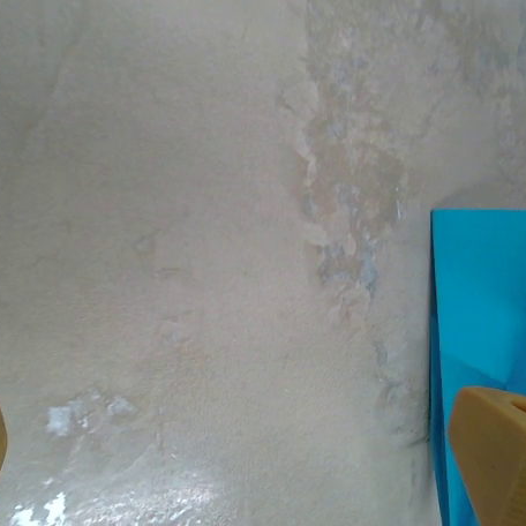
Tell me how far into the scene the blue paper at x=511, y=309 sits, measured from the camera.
Approximately 258 mm.
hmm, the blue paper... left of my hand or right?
Right.
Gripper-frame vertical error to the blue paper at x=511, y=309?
Down 74 mm.
